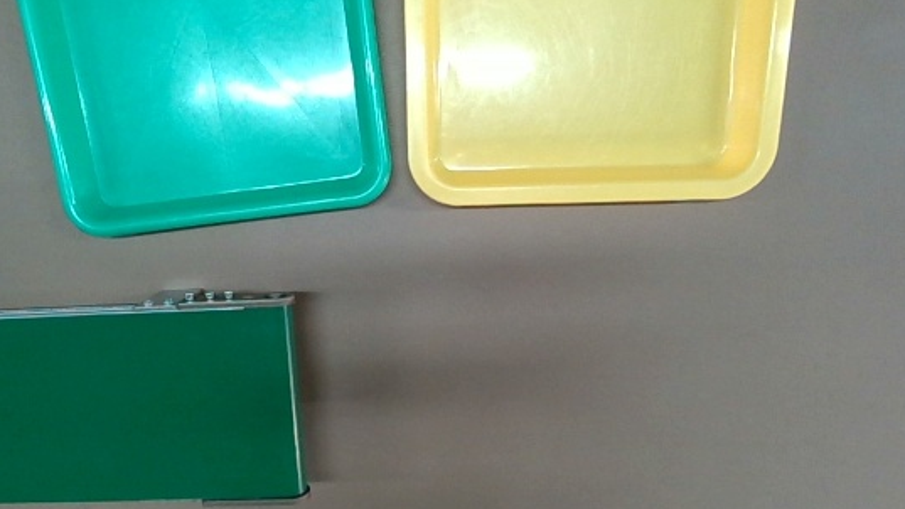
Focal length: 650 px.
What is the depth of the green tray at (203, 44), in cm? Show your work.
Actual size ≈ 25.1 cm
Edges: (36, 75), (374, 35)
Size in the image = √((374 − 36)² + (75 − 35)²) = 340 px
Distance = focal length × actual size / size in the image = 650 × 25.1 / 340 = 48.0 cm
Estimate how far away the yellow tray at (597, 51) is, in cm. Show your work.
Actual size ≈ 26.6 cm
Edges: (408, 57), (786, 57)
Size in the image = 786 − 408 = 378 px
Distance = focal length × actual size / size in the image = 650 × 26.6 / 378 = 45.7 cm
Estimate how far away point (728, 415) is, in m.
0.542
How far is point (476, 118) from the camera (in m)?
0.492
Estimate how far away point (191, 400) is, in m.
0.482
